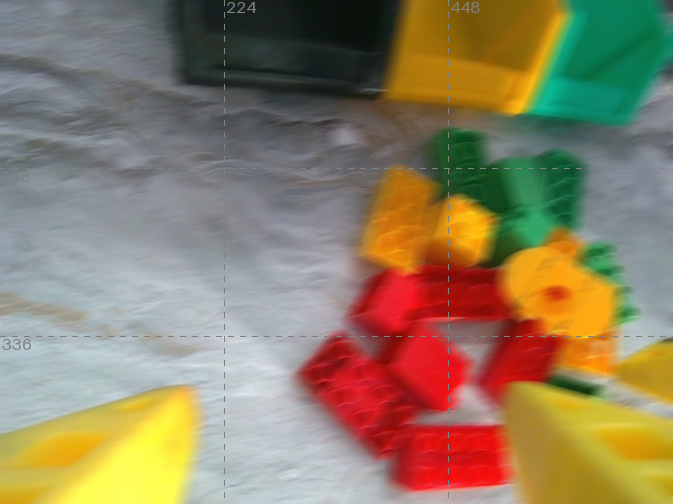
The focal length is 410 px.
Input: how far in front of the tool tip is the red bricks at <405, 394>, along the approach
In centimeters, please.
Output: 10.1
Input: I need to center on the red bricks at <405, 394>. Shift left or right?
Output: right
